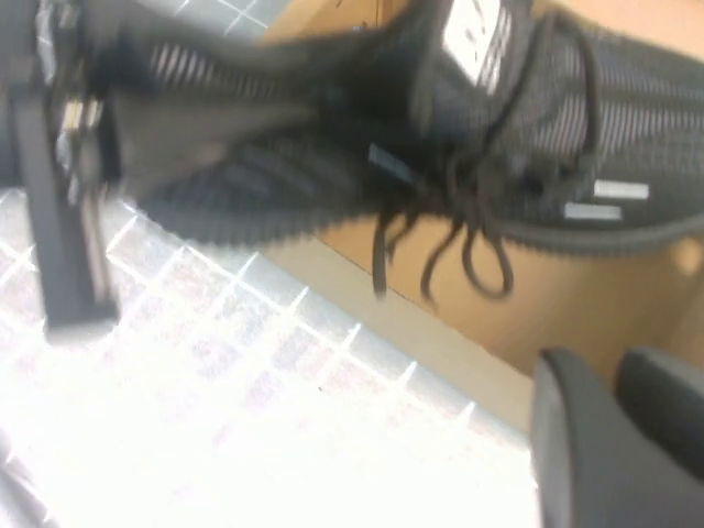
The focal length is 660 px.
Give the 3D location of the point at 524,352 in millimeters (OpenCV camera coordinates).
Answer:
(127, 57, 464)

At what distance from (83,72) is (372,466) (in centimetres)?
33.6

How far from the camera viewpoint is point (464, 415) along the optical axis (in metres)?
0.455

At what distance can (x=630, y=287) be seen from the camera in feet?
1.562

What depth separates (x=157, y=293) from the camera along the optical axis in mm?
492

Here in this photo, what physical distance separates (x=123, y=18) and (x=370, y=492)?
344 mm

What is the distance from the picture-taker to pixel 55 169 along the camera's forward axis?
0.176 meters

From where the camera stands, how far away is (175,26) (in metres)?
0.194

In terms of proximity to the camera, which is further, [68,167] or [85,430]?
[85,430]

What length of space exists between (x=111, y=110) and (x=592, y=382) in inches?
5.69

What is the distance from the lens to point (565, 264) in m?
0.484

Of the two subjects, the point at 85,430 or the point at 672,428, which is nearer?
the point at 672,428

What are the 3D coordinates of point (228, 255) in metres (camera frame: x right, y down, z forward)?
(-0.086, -0.012, 0.499)

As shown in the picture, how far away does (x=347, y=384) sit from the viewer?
0.465m

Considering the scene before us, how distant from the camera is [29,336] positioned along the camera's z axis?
48.6 centimetres

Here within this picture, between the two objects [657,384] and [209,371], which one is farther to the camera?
[209,371]

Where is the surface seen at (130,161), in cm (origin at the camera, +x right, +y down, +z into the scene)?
(-6.0, -3.1, 18.9)

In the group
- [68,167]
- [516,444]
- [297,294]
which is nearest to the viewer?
[68,167]

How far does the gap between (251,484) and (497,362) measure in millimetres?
198

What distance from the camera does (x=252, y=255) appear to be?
19.63 inches

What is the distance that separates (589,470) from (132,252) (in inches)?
18.27

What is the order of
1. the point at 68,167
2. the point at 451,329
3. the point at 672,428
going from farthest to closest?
the point at 451,329 > the point at 68,167 > the point at 672,428

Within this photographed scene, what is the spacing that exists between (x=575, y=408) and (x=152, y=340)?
42.2 cm
